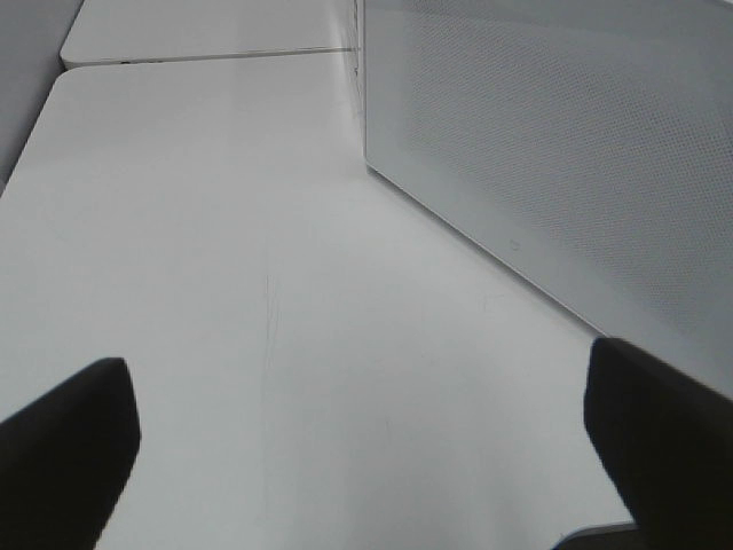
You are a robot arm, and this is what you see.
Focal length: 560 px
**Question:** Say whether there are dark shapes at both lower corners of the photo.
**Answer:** Yes, there is a dark shape at each lower corner.

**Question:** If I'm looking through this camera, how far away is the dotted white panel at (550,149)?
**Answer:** about 35.9 centimeters

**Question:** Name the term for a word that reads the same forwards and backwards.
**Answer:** A word that reads the same both ways is called a palindrome.

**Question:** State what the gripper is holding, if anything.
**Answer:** Nothing

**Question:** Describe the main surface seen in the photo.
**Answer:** It is a smooth, plain, whitish surface.

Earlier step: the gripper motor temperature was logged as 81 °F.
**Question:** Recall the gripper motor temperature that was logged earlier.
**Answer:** 81 °F

